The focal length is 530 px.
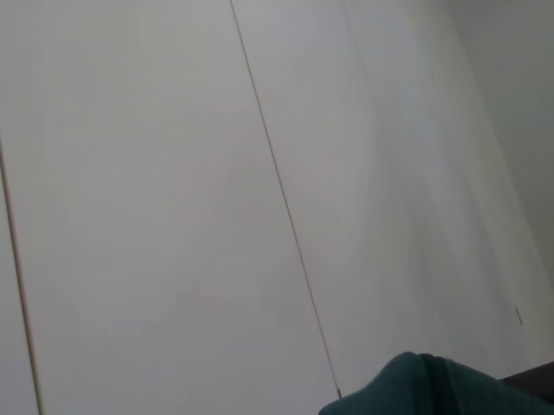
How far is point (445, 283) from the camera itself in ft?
3.191

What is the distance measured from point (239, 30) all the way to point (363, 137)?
0.980 feet

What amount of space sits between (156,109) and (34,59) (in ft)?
0.441

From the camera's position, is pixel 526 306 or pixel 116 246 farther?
pixel 526 306

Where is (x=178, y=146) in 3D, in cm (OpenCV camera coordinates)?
(-10.4, -7.2, 59.6)

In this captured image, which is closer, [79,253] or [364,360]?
[79,253]

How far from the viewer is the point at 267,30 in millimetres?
814

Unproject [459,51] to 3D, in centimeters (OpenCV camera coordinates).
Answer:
(53.5, -45.3, 151.6)

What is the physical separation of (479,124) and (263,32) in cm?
85.8

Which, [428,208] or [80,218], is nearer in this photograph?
[80,218]

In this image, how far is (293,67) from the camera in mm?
834

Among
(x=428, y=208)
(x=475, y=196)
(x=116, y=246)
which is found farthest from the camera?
(x=475, y=196)

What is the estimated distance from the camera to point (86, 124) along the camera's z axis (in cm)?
51.5

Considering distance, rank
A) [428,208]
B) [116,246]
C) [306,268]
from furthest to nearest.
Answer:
1. [428,208]
2. [306,268]
3. [116,246]

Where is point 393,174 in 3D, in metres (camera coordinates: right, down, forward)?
(0.224, -0.065, 0.967)

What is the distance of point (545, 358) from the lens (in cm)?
122.0

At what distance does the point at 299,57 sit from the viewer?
856mm

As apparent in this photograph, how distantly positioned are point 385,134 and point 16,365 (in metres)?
0.767

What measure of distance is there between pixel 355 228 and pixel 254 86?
0.866 ft

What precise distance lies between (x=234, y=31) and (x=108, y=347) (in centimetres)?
48.0

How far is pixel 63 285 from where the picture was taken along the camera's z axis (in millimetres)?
446

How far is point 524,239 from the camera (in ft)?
4.539

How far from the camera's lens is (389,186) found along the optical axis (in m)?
0.940
